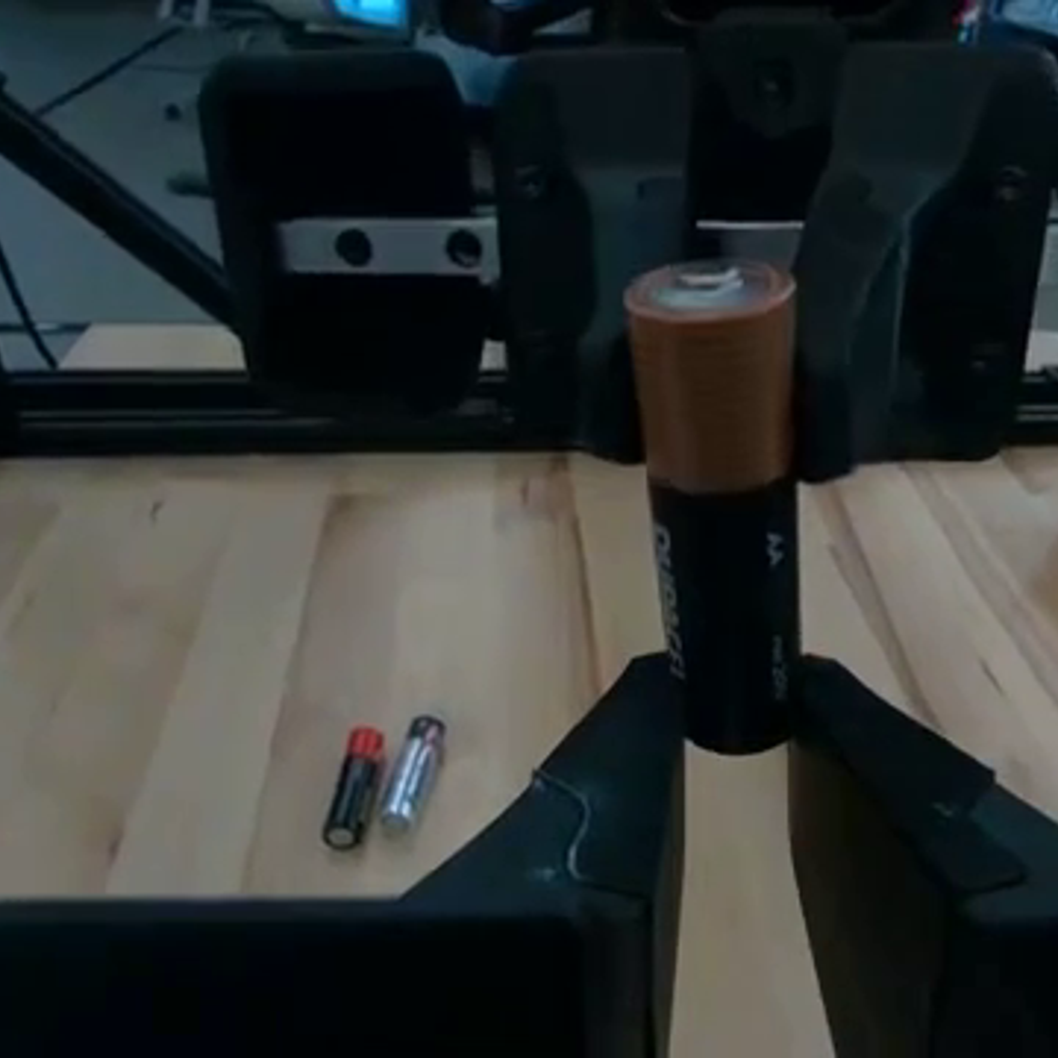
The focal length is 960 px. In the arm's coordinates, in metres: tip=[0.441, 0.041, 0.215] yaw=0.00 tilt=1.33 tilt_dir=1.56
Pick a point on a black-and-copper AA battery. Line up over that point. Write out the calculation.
Black-and-copper AA battery: pixel (712, 307)
Spot straight below the gripper: (721, 697)
Error right in the image: about -0.005 m
Error up in the image: about 0.001 m
Image right, in the arm's axes = (cos(yaw), sin(yaw)) = (cos(0.00), sin(0.00)) = (1.000, 0.000)
Image up, in the arm's axes = (-sin(yaw), cos(yaw)) = (0.000, 1.000)
Move = error right * image right + error up * image up = -0.005 * (1.000, 0.000) + 0.001 * (0.000, 1.000) = (-0.005, 0.001) m
Target = tip + move = (0.441, 0.041) + (-0.005, 0.001) = (0.436, 0.042) m
Length of the move = sqrt((-0.005)^2 + 0.001^2) = 0.005 m
Lined up to begin with (within 0.02 m)? 0.005 < 0.02, so yes
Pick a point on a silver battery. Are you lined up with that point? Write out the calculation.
Silver battery: pixel (409, 780)
Spot straight below the gripper: (721, 697)
Error right in the image: about -0.085 m
Error up in the image: about 0.164 m (measured parallel to the ground, though from here the point appears below the landing spot)
Image right, in the arm's axes = (cos(yaw), sin(yaw)) = (cos(0.00), sin(0.00)) = (1.000, 0.000)
Image up, in the arm's axes = (-sin(yaw), cos(yaw)) = (0.000, 1.000)
Move = error right * image right + error up * image up = -0.085 * (1.000, 0.000) + 0.164 * (0.000, 1.000) = (-0.085, 0.164) m
Target = tip + move = (0.441, 0.041) + (-0.085, 0.164) = (0.356, 0.205) m
Length of the move = sqrt((-0.085)^2 + 0.164^2) = 0.185 m
Lined up (within 0.02 m)? 0.185 >= 0.02, so no
